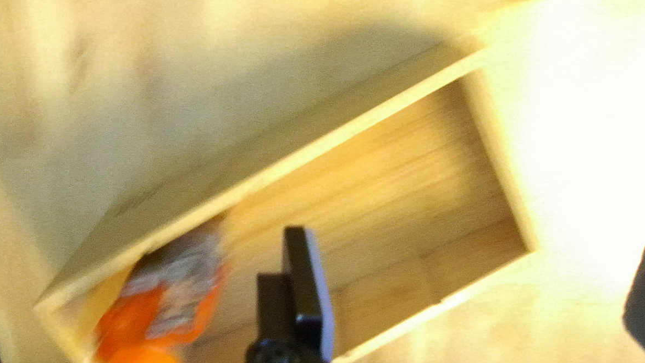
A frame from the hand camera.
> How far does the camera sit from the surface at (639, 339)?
about 16.0 cm
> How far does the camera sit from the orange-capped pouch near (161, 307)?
about 26.6 cm
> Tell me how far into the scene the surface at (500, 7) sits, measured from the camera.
about 35.3 cm
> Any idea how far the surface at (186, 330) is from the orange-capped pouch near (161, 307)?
about 1.6 cm
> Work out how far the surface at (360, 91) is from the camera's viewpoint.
about 34.7 cm
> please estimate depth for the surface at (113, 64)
about 35.7 cm
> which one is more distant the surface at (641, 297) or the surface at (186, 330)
the surface at (186, 330)
